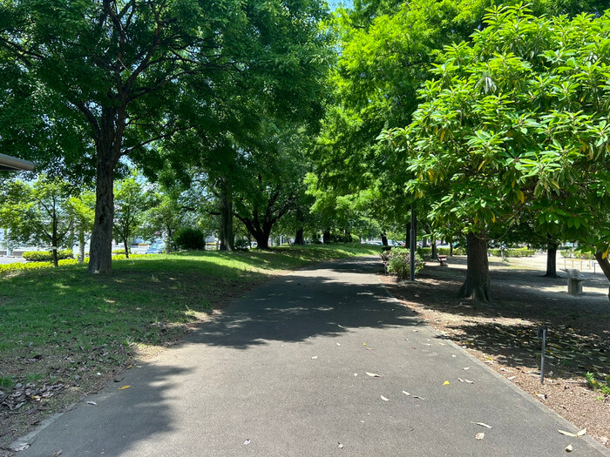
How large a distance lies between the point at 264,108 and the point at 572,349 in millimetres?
10511

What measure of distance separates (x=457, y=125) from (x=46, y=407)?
5.54 m

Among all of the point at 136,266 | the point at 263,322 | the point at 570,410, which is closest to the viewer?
the point at 570,410

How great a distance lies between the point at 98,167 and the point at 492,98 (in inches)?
428

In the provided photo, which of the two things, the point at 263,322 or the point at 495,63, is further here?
the point at 263,322

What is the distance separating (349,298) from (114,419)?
825 cm

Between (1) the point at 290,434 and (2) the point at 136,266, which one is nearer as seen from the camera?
(1) the point at 290,434

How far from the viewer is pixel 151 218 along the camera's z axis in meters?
30.7

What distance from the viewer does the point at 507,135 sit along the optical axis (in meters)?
4.58

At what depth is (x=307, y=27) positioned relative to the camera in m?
10.7

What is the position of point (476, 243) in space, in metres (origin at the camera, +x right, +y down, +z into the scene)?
(4.99, 0.43, 11.32)

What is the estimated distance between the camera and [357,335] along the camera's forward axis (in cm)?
688

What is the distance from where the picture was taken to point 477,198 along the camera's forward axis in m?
4.80

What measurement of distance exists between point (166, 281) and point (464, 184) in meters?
8.60

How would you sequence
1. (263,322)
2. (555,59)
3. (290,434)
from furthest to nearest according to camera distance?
(263,322)
(555,59)
(290,434)

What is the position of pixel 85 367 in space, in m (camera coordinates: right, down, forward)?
(-2.74, 1.74, 4.85)

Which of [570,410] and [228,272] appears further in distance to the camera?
[228,272]

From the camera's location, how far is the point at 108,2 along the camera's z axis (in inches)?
356

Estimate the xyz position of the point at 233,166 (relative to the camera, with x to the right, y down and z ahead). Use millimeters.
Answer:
(-2597, -2235, 14039)

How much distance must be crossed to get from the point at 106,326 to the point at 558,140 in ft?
22.7

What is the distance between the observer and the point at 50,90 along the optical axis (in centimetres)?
866

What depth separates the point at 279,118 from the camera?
1173 cm

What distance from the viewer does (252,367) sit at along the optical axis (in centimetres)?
504
